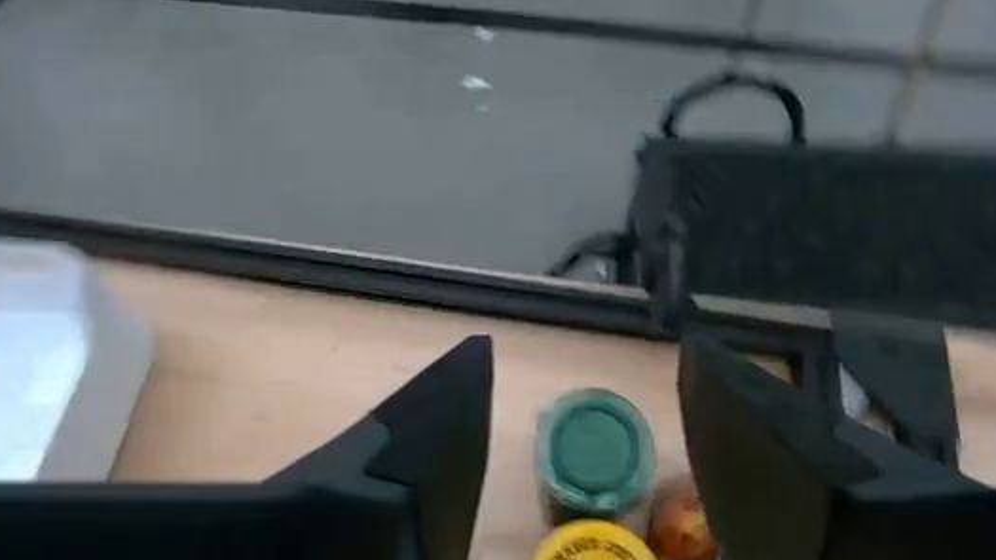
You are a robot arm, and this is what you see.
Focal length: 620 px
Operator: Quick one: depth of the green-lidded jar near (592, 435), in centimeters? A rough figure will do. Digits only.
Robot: 23
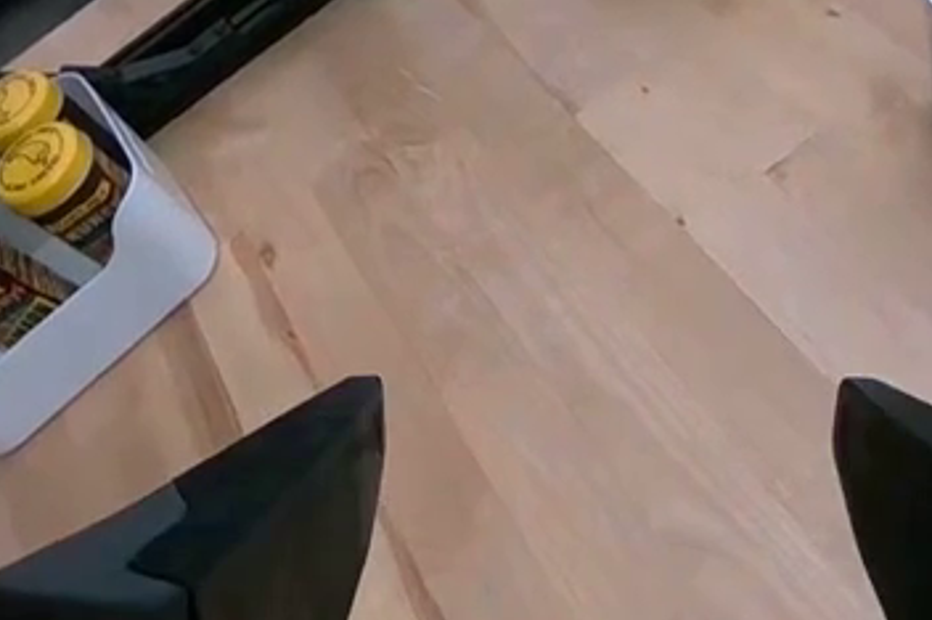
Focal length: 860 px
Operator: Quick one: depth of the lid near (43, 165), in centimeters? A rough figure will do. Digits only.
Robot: 43
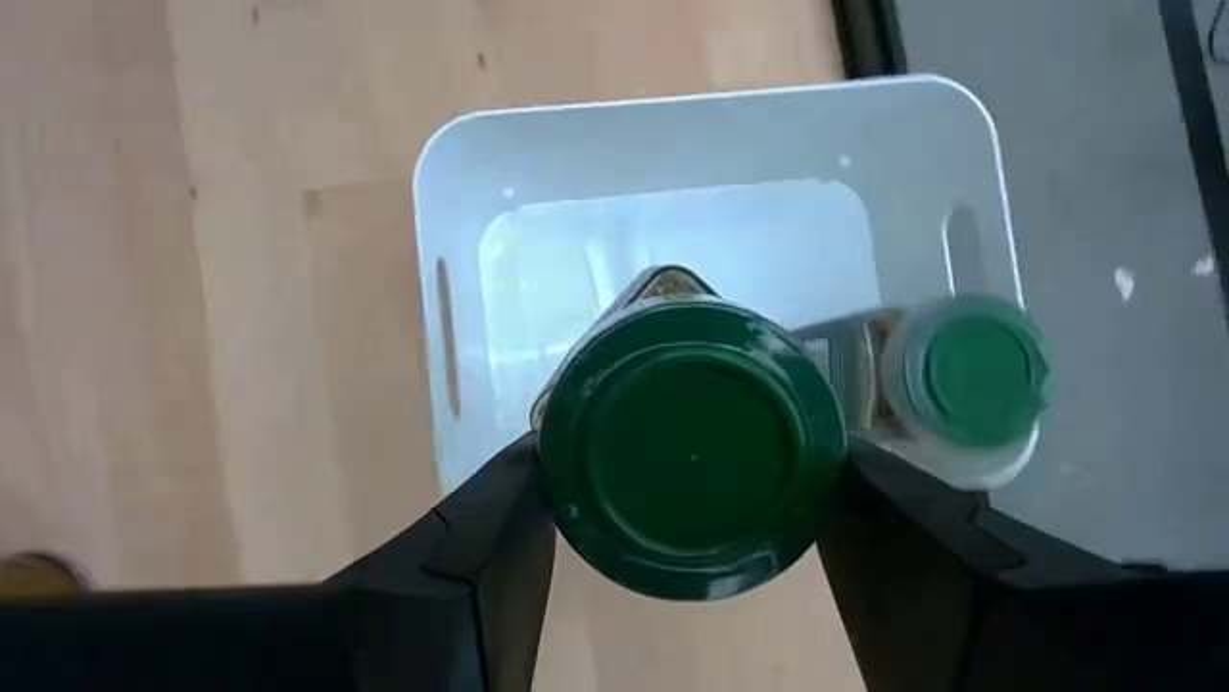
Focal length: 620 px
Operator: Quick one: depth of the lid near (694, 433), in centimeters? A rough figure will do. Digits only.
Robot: 9
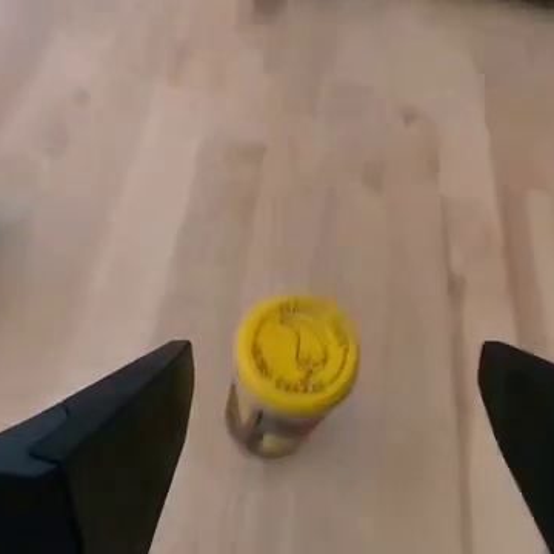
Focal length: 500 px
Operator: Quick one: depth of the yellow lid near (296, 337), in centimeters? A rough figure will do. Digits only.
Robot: 19
